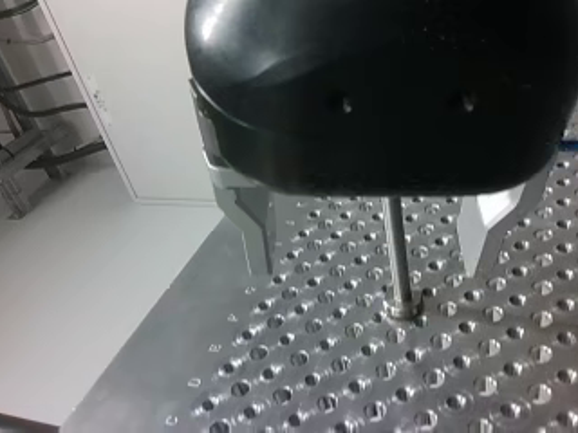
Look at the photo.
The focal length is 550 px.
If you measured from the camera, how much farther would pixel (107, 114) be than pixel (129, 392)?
Around 54.4 inches deeper.
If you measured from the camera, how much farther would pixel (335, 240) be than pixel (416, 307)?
Around 2.4 inches deeper.
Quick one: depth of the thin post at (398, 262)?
Somewhere near 9.5 inches.
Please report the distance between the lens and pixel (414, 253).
Pixel (414, 253) sits about 11.5 inches away.
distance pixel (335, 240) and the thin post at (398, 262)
It comes to 3.0 inches.
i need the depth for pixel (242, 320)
It's roughly 10.8 inches from the lens.
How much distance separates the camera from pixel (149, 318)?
Approximately 11.5 inches.
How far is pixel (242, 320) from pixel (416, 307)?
Close to 3.4 inches.
